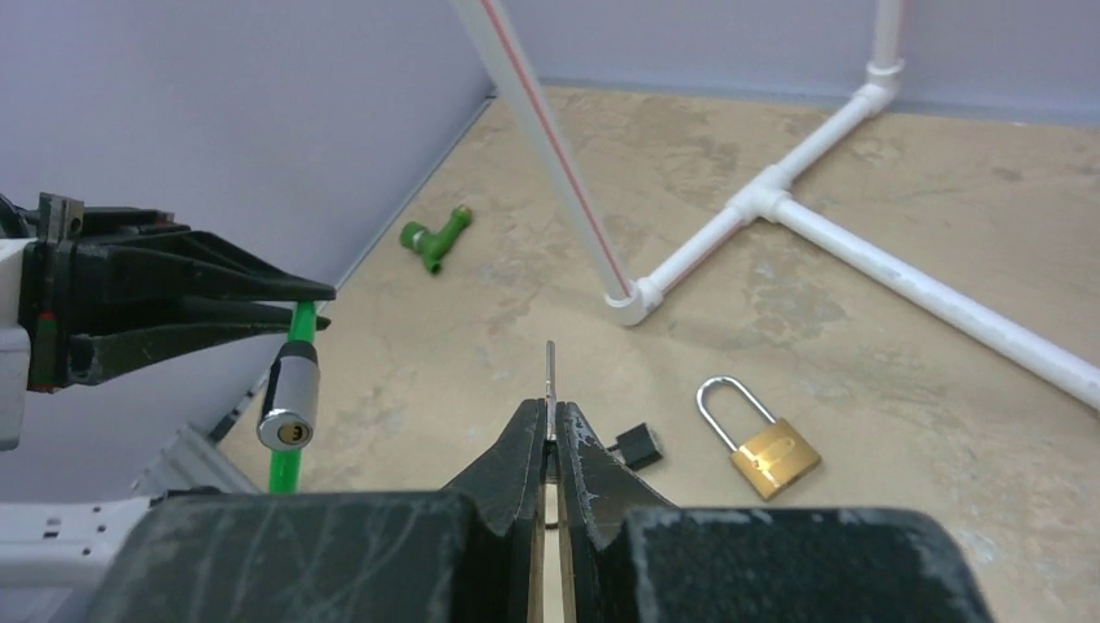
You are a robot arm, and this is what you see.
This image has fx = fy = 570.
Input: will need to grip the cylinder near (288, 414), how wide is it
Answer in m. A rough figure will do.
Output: 0.02 m.
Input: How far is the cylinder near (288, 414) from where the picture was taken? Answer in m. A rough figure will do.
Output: 0.22 m.
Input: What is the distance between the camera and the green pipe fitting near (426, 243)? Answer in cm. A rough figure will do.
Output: 74 cm.
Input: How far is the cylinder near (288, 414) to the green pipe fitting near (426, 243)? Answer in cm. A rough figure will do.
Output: 54 cm.
